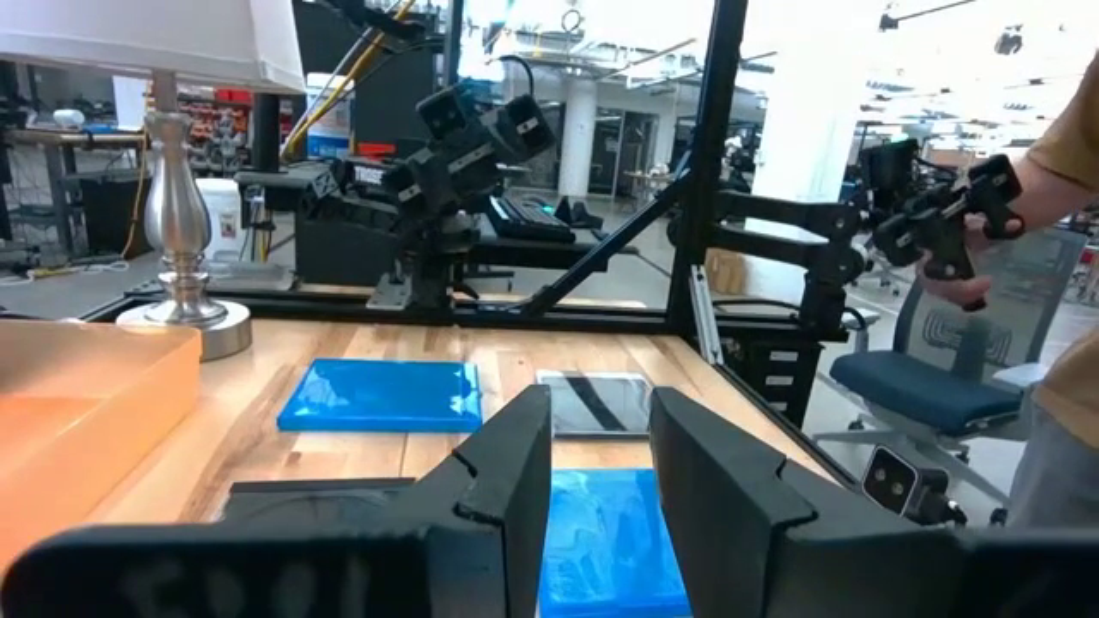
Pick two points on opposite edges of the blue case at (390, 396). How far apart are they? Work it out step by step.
Real span ~ 15.6 cm
Edges: (295, 394), (480, 398)
Apparent span = sqrt((480 - 295)**2 + (398 - 394)**2) = 185 px
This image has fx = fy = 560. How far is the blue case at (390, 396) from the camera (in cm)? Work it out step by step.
Depth = focal length * real span / apparent span = 560 * 15.6 / 185 = 47.2 cm
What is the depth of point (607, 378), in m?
0.573
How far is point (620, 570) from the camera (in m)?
0.314
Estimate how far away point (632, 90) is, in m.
4.561
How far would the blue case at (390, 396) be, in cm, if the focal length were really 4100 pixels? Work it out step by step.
Depth = focal length * real span / apparent span = 4100 * 15.6 / 185 = 345.7 cm
